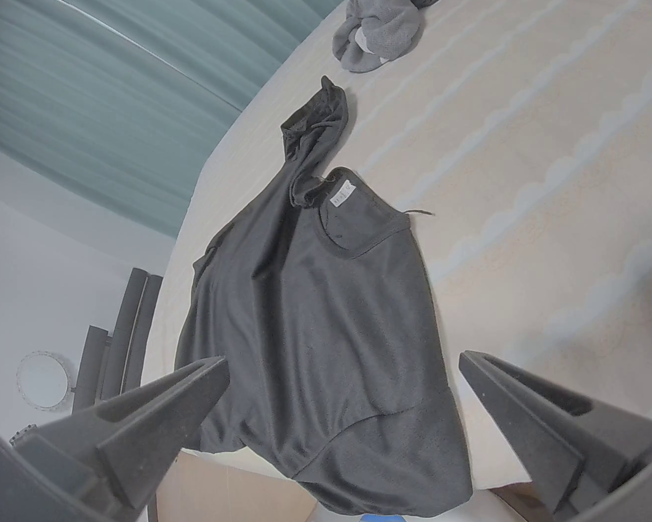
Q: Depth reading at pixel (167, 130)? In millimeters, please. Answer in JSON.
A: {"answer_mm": 1534}
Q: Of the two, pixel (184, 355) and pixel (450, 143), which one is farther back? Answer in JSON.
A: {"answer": "pixel (184, 355)"}
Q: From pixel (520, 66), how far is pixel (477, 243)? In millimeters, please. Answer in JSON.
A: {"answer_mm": 177}
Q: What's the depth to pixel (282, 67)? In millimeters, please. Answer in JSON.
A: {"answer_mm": 980}
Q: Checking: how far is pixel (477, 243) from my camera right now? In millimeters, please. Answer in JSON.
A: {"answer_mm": 157}
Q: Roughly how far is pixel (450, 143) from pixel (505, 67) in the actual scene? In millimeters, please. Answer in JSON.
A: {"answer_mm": 99}
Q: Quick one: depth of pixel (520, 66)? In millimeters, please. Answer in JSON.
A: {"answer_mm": 153}
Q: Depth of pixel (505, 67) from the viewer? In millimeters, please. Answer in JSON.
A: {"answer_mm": 165}
